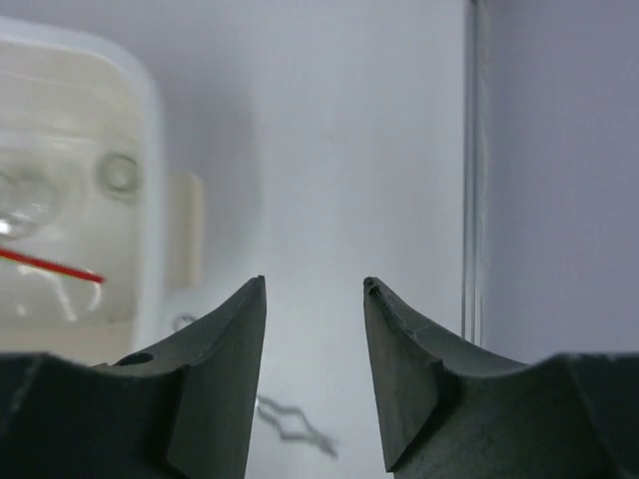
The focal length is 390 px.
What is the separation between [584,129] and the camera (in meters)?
0.420

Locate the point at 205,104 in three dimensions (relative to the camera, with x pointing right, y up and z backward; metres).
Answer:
(-0.121, 0.145, -0.413)

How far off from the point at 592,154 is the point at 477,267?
186 mm

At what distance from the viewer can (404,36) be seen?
18.92 inches

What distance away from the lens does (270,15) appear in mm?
432

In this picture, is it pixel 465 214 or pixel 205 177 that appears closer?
pixel 205 177

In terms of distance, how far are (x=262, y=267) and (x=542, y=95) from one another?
39.7 centimetres

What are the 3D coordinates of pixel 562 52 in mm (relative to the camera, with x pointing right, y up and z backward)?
(281, 218, -445)

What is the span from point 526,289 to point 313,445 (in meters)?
0.325

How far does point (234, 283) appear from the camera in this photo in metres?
0.421

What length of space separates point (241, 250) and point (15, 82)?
0.768 feet

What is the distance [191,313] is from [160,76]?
24.9 centimetres

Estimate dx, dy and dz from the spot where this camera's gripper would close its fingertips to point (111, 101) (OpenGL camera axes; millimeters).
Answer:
(-150, 119, -133)

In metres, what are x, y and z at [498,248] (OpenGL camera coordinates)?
(0.244, -0.011, -0.529)

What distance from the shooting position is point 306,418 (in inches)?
17.48

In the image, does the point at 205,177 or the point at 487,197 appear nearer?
the point at 205,177

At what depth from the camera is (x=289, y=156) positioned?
0.438m

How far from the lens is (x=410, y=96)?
48.3 cm

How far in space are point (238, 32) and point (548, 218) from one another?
417mm

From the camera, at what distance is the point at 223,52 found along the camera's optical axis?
41.8 cm

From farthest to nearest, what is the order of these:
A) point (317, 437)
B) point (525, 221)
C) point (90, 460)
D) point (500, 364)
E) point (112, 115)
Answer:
point (525, 221) → point (317, 437) → point (112, 115) → point (500, 364) → point (90, 460)

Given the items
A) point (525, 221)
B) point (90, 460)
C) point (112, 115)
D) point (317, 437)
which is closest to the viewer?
point (90, 460)

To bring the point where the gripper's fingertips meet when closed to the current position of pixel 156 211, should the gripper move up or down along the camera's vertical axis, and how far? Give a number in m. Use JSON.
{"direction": "up", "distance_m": 0.035}

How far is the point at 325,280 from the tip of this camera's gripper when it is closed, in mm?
303

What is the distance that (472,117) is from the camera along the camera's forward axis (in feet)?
1.689

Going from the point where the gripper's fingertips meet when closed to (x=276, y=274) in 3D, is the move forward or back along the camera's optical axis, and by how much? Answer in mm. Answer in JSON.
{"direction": "forward", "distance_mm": 285}

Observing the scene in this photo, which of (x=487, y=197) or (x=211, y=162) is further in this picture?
(x=487, y=197)
